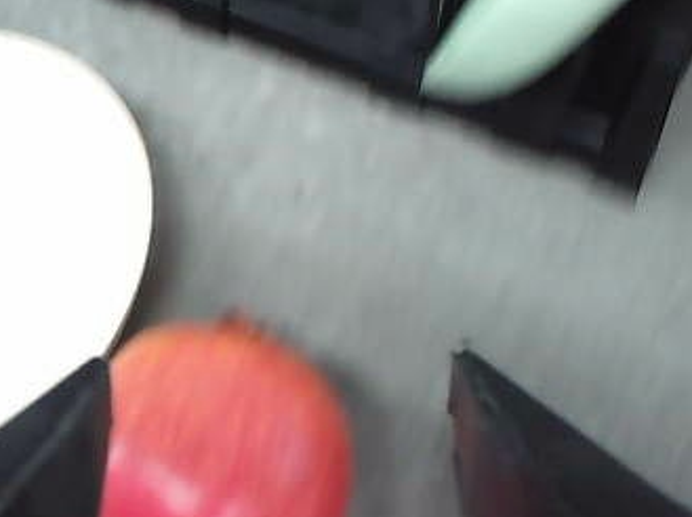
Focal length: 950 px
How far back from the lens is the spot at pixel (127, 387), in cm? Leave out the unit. 24.2
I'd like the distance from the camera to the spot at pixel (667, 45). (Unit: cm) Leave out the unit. 27.9
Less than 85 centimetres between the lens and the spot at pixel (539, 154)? yes
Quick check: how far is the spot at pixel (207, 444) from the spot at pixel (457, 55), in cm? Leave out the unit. 12.7
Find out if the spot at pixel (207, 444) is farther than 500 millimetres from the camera no
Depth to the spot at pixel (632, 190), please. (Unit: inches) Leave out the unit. 13.3
